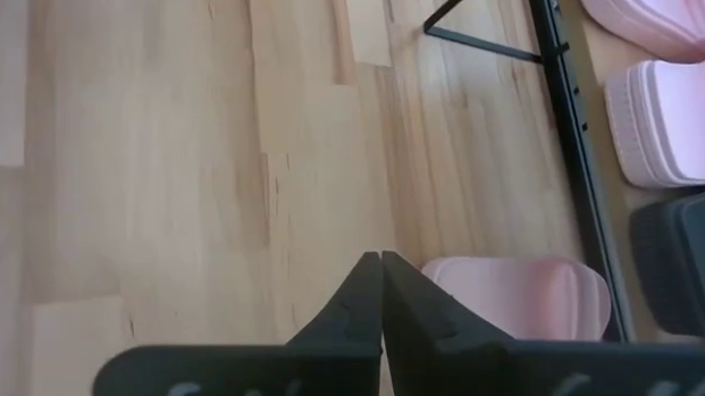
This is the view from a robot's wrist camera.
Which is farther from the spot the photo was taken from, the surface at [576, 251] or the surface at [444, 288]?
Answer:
the surface at [576, 251]
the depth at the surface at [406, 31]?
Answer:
37.6 cm
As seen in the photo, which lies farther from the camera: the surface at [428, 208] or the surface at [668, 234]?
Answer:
the surface at [428, 208]
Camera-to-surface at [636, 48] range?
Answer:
27.7 cm
